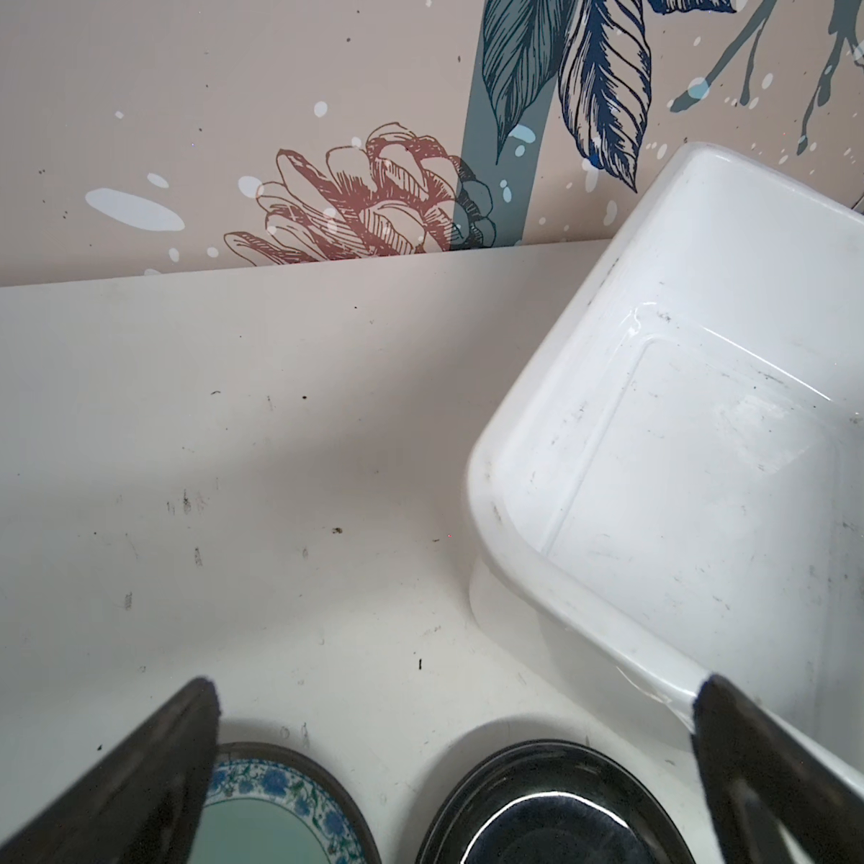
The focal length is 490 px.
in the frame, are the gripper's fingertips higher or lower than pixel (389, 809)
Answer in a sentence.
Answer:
In the frame, the gripper's fingertips appear higher than pixel (389, 809).
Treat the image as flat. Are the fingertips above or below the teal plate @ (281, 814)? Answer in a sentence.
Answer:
The fingertips appear above the teal plate @ (281, 814) in the image.
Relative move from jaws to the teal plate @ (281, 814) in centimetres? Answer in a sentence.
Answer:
In the tool frame, the teal plate is offset from the fingertips by 8.2 centimetres left, 17.6 centimetres down and 6.9 centimetres forward.
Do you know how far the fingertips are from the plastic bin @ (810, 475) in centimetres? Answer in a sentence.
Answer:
The straight-line distance between the gripper tips and the plastic bin is 44.9 centimetres.
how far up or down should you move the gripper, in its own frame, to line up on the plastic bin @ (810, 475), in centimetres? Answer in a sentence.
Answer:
The up/down offset of the plastic bin @ (810, 475) from the tool axis, in the tool frame, is 14.0 centimetres down.
